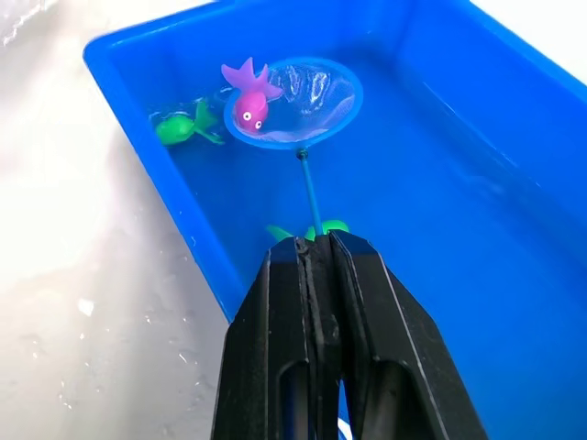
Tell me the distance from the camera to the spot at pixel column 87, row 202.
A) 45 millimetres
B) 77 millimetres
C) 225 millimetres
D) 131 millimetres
C
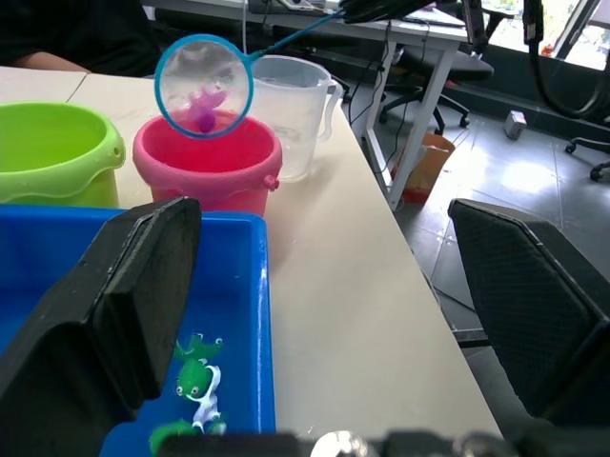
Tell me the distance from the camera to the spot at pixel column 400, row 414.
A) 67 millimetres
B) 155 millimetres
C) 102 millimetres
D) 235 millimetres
D
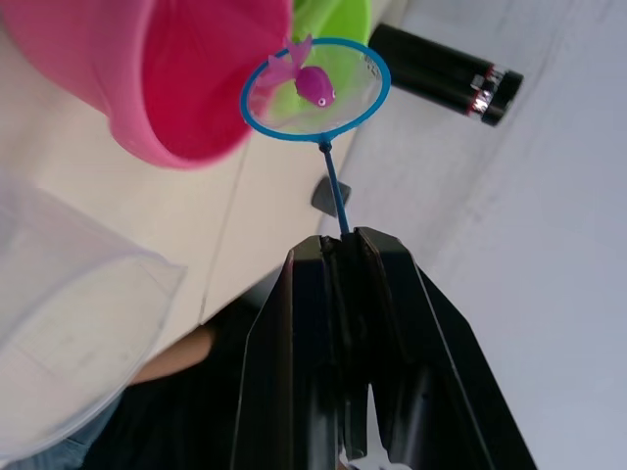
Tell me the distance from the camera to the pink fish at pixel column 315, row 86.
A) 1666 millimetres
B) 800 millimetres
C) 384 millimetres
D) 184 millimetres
D
